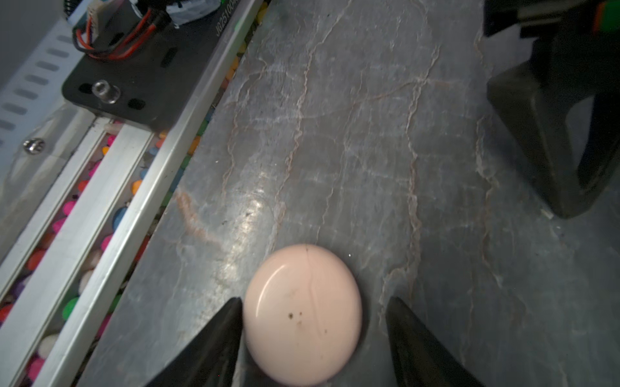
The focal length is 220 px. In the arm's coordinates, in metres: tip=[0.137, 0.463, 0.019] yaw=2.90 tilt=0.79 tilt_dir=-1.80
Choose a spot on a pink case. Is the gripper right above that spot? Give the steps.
Pink case: pixel (304, 314)
Spot straight below the gripper: (313, 311)
Gap right in the image ≈ -0.003 m
Gap up in the image ≈ 0.000 m
Image right, in the arm's axes = (cos(yaw), sin(yaw)) = (cos(2.90), sin(2.90)) = (-0.971, 0.239)
Image up, in the arm's axes = (-sin(yaw), cos(yaw)) = (-0.239, -0.971)
Move = gap right × image right + gap up × image up = -0.003 × (-0.971, 0.239) + 0.000 × (-0.239, -0.971) = (0.003, -0.001) m
Target = tip + move = (0.137, 0.463) + (0.003, -0.001) = (0.140, 0.462) m
Distance to move = √(0.003² + (-0.001)²) = 0.003 m
Lined up (within 0.02 m)? 0.003 < 0.02, so yes
